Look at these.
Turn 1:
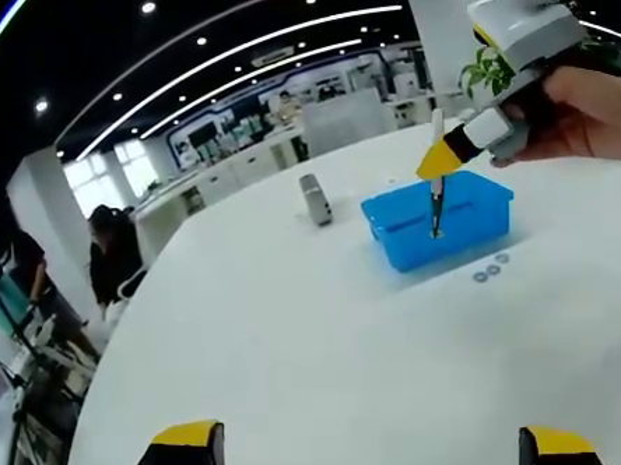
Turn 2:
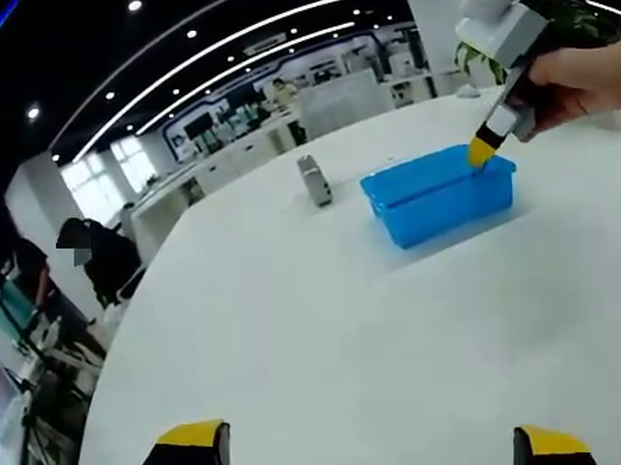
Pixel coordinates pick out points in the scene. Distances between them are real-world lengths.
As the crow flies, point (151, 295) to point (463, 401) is sixty-two centimetres.
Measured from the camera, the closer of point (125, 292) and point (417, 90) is point (125, 292).
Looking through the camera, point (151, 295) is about fifty-eight centimetres away.
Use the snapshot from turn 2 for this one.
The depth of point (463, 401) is fifteen centimetres.
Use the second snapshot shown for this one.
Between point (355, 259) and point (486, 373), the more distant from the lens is point (355, 259).
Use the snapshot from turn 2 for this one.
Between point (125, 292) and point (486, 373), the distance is one hundred ninety-eight centimetres.
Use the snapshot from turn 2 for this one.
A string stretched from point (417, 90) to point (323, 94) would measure two hundred twenty-three centimetres.
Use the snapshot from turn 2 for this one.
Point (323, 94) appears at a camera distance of one hundred fifty-eight centimetres.
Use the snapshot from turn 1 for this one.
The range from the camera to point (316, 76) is four hundred eighty-one centimetres.
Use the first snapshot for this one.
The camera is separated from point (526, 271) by twenty-four centimetres.
